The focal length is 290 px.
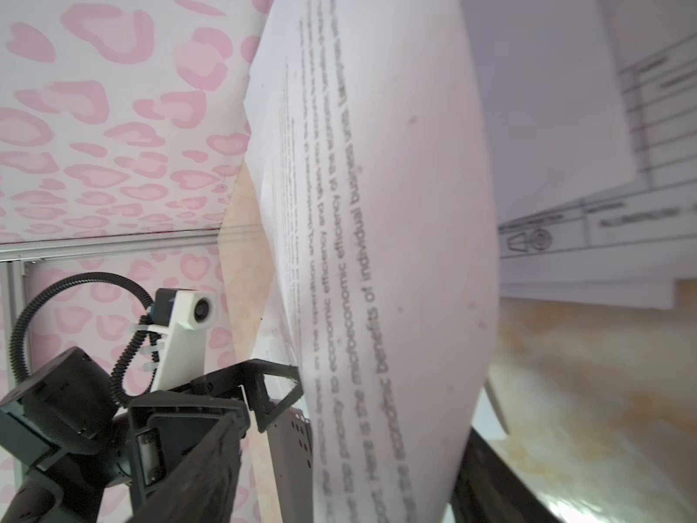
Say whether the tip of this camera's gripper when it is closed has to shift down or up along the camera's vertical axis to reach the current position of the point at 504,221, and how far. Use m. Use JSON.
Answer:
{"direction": "up", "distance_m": 0.063}

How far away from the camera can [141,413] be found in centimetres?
18.8

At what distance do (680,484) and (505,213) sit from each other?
0.075 m

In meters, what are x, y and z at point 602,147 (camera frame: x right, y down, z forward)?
(0.064, -0.027, 0.076)

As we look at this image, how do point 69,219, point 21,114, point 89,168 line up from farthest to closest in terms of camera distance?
1. point 69,219
2. point 89,168
3. point 21,114

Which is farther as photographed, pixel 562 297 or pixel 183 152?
pixel 183 152

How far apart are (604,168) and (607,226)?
0.045 ft

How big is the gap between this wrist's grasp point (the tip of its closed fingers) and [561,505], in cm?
7.7

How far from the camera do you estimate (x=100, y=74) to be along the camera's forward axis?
0.273 meters

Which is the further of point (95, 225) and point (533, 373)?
point (95, 225)

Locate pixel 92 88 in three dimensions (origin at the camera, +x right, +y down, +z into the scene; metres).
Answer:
(-0.257, -0.162, 0.286)

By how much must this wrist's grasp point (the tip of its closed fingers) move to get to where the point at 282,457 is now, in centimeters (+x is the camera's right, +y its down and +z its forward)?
(-8.5, 19.6, 29.6)

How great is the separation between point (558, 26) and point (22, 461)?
39.7 centimetres

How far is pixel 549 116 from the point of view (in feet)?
0.277

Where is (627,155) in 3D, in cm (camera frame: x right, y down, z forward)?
(6.6, -2.4, 7.2)

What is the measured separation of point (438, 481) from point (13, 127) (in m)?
0.493

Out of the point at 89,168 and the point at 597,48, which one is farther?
the point at 89,168

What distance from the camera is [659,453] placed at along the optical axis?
75mm

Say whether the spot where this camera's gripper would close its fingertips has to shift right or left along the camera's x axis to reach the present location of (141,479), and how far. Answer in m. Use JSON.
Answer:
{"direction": "left", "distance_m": 0.123}

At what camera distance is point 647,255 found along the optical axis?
0.235 feet

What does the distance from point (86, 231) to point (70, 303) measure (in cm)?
15.7

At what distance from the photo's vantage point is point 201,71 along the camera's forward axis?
29.4cm

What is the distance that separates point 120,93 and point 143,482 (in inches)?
13.16

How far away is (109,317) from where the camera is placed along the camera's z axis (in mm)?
650

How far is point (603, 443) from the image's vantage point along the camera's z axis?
8.4cm

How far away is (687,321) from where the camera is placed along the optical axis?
6.8 cm

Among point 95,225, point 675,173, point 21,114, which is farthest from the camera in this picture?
point 95,225
